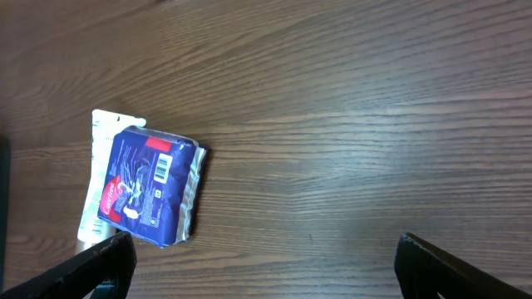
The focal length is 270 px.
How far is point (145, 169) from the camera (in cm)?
32.5
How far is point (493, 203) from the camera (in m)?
0.245
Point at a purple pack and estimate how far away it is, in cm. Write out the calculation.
Pixel: (158, 159)
Edges: (140, 237), (163, 133)
Apparent size = √((163 − 140)² + (237 − 133)²) = 107 px
Physical size ≈ 12.9 cm
Depth = focal length × physical size ÷ apparent size = 270 × 12.9 ÷ 107 = 32.6 cm
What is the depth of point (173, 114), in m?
0.391
